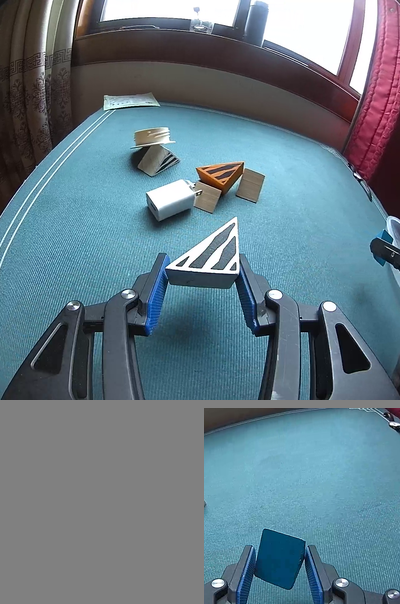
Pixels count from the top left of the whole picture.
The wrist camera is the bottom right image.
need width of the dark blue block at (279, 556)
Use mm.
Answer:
~30 mm
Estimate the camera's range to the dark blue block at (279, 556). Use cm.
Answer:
~10.8 cm
